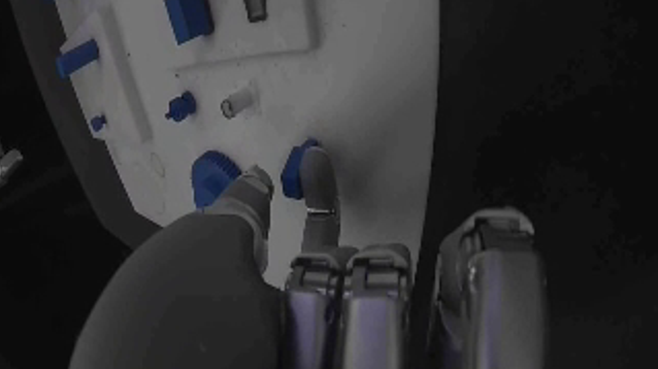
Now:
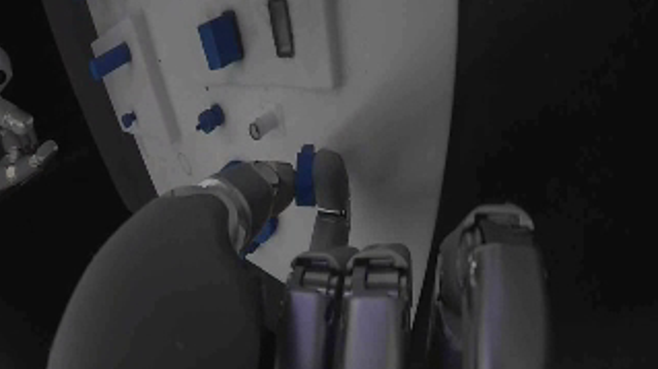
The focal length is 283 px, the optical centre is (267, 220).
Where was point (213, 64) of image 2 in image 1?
[181, 38]
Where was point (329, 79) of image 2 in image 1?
[305, 38]
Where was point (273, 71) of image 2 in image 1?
[245, 38]
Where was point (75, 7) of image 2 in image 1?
[44, 12]
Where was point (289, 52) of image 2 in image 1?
[262, 15]
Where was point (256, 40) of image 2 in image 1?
[226, 8]
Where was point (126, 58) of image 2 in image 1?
[95, 56]
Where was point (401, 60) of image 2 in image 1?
[381, 8]
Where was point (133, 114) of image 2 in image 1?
[102, 117]
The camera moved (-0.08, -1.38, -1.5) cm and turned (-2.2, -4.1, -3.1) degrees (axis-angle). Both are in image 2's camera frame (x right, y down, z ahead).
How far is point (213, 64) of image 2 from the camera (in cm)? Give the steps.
Same point in image 1: (181, 38)
Lens distortion: too large to triangulate
Depth by eye ~ 14.4 cm
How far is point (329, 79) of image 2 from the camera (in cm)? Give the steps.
Same point in image 1: (305, 38)
Lens distortion: too large to triangulate
Depth by eye ~ 12.0 cm
